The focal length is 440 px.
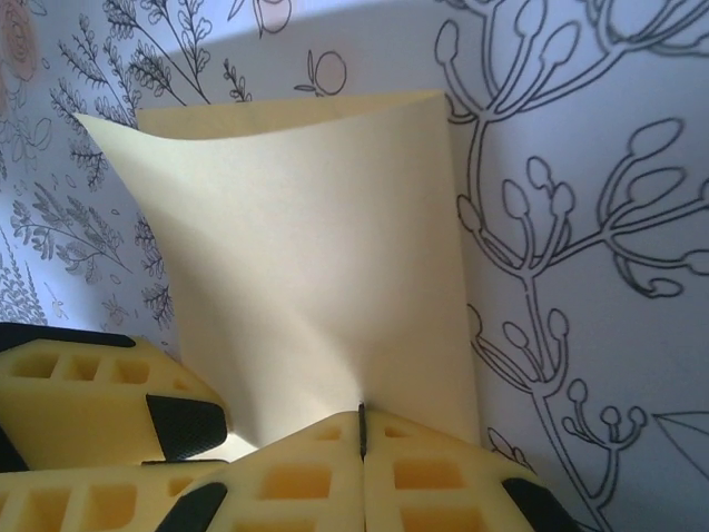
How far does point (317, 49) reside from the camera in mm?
73

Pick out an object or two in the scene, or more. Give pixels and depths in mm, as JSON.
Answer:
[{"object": "paper", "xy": [311, 244], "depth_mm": 80}]

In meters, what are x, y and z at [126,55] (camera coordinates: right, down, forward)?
(-0.057, -0.052, 0.107)

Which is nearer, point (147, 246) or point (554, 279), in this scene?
point (554, 279)

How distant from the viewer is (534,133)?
0.057 meters

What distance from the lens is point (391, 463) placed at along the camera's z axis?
6.8 centimetres

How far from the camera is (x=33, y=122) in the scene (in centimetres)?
15.3

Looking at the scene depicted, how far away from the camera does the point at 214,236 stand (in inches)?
3.84

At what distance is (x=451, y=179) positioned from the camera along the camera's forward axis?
65mm

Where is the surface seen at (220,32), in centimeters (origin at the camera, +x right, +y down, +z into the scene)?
(-2.7, -4.6, 8.6)

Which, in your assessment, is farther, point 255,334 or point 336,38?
point 255,334

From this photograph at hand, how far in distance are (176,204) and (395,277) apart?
59 mm

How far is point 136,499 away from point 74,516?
0.44 inches

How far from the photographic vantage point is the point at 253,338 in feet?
0.350

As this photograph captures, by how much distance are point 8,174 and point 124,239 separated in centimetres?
9.4

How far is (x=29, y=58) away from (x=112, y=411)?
0.383 feet

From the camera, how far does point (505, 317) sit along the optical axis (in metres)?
0.067
